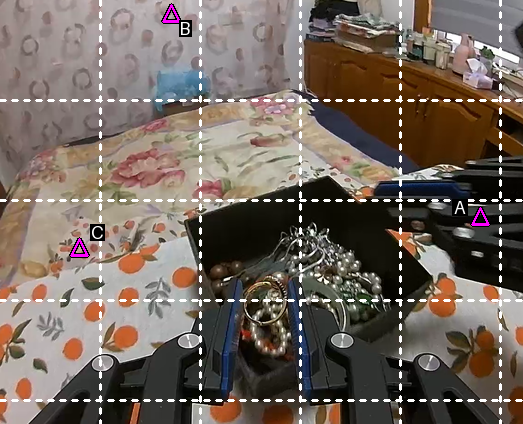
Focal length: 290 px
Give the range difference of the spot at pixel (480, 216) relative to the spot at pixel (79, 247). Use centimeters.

Roughly -52.2cm.

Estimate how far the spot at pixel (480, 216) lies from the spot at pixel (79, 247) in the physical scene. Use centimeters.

Approximately 76.3cm.

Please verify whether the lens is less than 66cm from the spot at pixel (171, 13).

no

